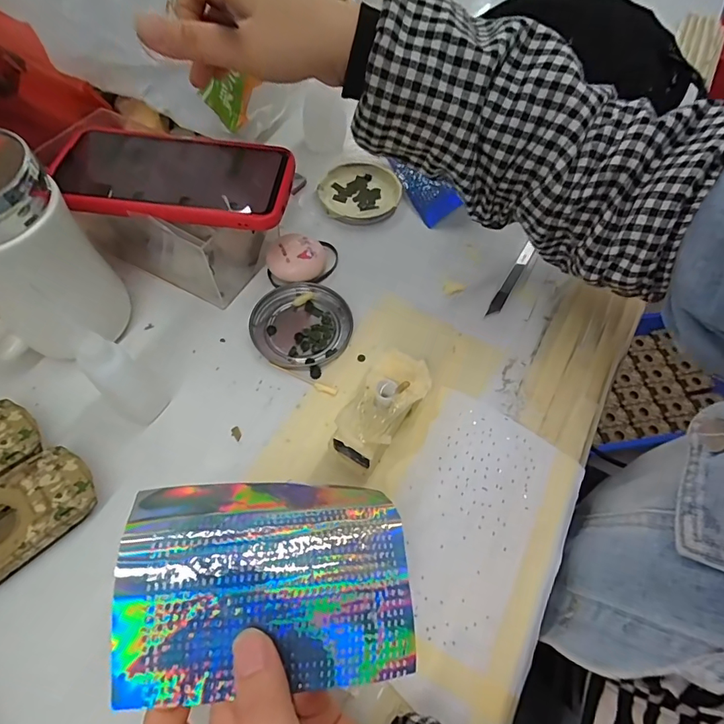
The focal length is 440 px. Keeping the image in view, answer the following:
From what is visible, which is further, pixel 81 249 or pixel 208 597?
pixel 81 249

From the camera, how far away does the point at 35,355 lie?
31.6cm

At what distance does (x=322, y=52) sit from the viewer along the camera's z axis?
0.268 metres

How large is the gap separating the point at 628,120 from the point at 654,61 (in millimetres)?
317

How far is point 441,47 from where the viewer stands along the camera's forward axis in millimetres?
251

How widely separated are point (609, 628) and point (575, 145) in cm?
27.0

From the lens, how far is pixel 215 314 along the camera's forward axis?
35.8 centimetres

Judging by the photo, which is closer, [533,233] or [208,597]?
[208,597]

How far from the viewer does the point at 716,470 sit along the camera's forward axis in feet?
0.680

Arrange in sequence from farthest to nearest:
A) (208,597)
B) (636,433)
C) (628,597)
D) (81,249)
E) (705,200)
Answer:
1. (636,433)
2. (81,249)
3. (705,200)
4. (628,597)
5. (208,597)

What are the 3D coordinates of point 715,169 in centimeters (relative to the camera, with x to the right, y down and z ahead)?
(20.6, -11.3, 25.5)

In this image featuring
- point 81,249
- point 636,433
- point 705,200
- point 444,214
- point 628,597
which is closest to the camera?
point 628,597

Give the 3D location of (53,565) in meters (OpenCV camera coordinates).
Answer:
(-0.178, 0.118, 0.253)

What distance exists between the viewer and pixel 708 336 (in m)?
0.263

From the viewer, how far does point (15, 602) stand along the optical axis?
0.242m

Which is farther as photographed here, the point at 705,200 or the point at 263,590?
the point at 705,200

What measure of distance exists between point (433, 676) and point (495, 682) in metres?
0.035

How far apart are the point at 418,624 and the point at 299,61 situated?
0.348 metres

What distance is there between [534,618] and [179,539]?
209 millimetres

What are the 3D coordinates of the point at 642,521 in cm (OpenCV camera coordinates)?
(15.3, 8.7, 23.8)

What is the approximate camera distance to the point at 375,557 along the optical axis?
205mm

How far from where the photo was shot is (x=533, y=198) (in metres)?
0.286

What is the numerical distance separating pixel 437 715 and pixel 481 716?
0.97 inches
